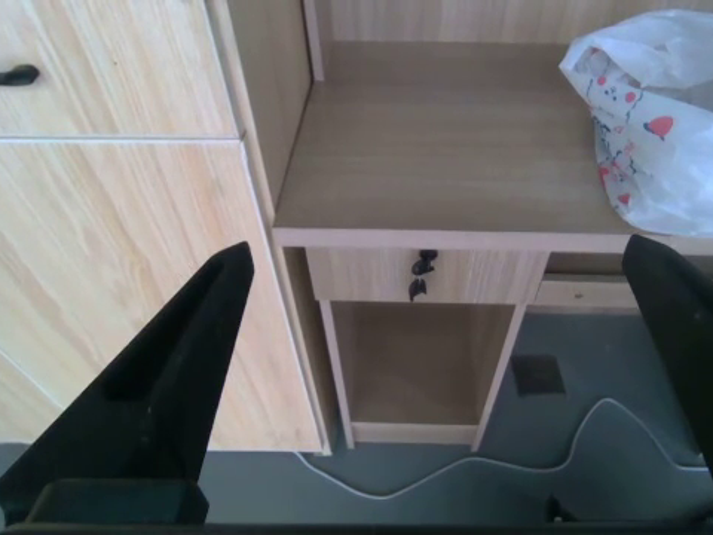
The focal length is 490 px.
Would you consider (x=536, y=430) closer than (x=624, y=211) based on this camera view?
No

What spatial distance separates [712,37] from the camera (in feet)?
1.870

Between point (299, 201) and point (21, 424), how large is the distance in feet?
2.390

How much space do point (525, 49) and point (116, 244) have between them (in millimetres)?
649

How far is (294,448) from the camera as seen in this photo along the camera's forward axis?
93.2 centimetres

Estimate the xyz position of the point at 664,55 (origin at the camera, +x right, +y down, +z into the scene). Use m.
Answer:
(0.399, -0.274, 0.610)

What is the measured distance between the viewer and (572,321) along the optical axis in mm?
1159

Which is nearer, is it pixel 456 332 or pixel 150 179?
pixel 150 179

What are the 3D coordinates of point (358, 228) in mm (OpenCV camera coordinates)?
(3, -41, 521)

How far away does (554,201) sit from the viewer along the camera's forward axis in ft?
1.769

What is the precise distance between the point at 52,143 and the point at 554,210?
0.500 m

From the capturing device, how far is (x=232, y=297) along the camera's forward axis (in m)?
0.120

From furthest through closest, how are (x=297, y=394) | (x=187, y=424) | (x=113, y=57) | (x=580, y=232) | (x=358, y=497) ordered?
(x=358, y=497) > (x=297, y=394) > (x=580, y=232) > (x=113, y=57) > (x=187, y=424)

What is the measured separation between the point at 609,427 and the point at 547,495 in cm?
20.9

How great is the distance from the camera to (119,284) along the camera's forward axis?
23.62 inches

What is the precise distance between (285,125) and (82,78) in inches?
8.41

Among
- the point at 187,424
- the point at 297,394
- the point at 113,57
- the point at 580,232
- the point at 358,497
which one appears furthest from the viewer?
the point at 358,497

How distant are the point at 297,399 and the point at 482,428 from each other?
36.1 cm

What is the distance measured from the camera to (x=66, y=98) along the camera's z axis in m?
0.430

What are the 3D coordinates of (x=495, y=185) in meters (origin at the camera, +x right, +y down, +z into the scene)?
(0.161, -0.095, 0.559)

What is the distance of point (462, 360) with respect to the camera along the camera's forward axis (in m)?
1.009

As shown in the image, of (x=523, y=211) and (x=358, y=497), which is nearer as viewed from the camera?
(x=523, y=211)

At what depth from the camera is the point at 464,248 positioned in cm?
52.4
